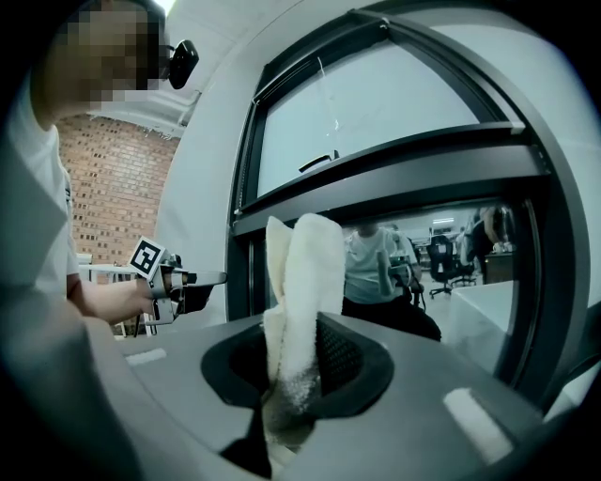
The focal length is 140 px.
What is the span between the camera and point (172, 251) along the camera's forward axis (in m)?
0.382

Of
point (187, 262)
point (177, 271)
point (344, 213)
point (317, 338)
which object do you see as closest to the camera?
point (317, 338)

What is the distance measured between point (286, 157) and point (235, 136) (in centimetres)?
35.9

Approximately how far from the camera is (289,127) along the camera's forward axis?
58.4 centimetres

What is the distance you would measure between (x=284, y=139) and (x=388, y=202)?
22.95 inches

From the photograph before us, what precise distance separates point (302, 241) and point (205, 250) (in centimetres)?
50.5

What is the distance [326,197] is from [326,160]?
0.526 feet

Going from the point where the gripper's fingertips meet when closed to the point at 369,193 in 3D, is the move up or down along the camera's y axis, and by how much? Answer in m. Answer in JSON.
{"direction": "up", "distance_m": 0.139}

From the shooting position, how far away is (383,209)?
0.271 metres

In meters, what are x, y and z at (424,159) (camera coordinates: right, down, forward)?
(0.218, -0.142, 0.184)

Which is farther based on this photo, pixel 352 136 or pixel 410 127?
pixel 352 136

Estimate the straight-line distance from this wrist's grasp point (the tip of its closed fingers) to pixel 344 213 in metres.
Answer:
0.245

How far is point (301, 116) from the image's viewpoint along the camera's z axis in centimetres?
54.9

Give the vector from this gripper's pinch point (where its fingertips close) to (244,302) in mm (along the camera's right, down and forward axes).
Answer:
(-220, 196, 412)

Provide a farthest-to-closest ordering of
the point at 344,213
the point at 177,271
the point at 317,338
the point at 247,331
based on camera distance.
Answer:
the point at 344,213 → the point at 177,271 → the point at 317,338 → the point at 247,331

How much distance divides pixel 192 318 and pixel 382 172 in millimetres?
683

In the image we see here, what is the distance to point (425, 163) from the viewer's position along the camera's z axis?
0.183 meters

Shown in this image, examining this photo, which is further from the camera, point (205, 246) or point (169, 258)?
point (205, 246)

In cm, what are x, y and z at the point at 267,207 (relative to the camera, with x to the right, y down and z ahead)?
(-10.6, -10.0, 42.5)

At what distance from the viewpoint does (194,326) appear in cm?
38.4

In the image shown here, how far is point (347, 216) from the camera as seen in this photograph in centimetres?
31.5

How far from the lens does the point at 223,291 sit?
18.96 inches

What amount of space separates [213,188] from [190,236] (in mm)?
221

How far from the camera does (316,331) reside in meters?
0.095

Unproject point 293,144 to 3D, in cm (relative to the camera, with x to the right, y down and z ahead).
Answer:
(-3.4, -40.8, 54.1)

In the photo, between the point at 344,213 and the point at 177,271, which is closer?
the point at 177,271

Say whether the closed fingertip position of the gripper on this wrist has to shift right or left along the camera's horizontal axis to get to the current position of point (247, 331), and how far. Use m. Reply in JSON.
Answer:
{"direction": "left", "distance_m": 0.023}
